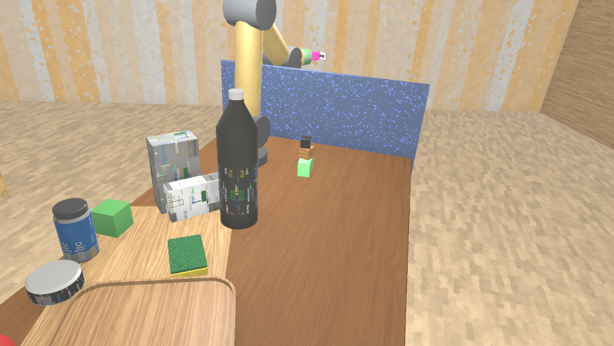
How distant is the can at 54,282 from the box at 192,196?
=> about 31.3cm
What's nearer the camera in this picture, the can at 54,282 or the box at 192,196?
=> the can
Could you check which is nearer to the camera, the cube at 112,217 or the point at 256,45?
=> the cube at 112,217
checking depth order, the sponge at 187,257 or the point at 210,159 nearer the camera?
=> the sponge at 187,257
